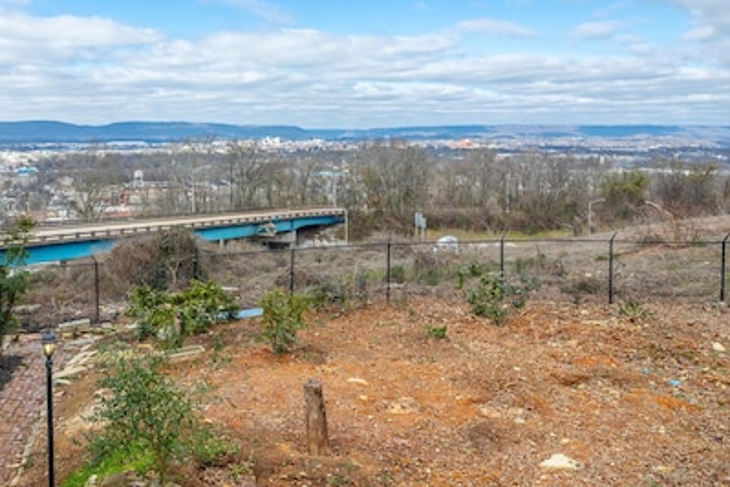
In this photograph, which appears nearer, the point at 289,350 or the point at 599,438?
the point at 599,438

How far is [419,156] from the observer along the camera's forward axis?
2139 inches

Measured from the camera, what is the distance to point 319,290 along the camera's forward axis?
13.3 meters

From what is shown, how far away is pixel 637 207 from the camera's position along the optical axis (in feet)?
149

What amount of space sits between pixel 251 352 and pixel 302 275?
7.21 m

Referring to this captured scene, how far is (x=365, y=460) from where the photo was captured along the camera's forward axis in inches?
247

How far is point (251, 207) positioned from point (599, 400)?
41.0 meters

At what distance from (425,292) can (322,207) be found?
109 feet

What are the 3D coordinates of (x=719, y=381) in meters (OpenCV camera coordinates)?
(4.45, 1.73, 9.20)

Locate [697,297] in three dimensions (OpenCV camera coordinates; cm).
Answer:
(647, 103, 1413)

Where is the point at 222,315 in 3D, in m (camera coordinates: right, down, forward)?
(-2.72, 1.37, 12.41)

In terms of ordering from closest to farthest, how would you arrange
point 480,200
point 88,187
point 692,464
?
point 692,464 < point 88,187 < point 480,200

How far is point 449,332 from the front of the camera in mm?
11451

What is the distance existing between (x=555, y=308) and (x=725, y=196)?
40789 millimetres

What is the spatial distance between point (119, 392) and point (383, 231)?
135 ft

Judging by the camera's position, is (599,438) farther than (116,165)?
No

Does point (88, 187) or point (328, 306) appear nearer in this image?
point (328, 306)

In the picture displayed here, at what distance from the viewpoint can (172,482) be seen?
525 cm

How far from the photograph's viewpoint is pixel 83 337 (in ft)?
40.8

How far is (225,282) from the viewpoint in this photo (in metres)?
20.7

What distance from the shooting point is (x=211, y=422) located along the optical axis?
23.0 ft

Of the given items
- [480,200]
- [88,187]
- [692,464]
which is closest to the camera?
[692,464]

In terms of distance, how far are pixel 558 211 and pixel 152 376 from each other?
46.9 meters
